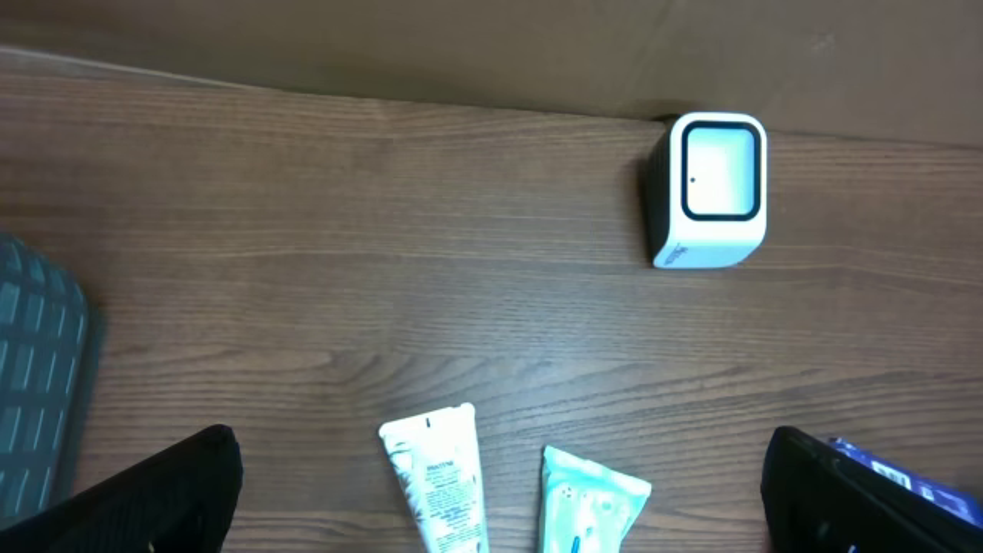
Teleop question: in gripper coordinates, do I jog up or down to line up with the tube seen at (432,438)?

Down

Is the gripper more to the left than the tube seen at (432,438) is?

No

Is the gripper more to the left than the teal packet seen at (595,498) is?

Yes

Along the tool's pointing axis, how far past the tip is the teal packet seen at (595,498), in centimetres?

20.2 centimetres

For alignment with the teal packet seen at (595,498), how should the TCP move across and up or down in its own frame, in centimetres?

Right: 8.0 centimetres and down: 25.3 centimetres

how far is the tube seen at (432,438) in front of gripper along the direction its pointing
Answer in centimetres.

22.1 centimetres

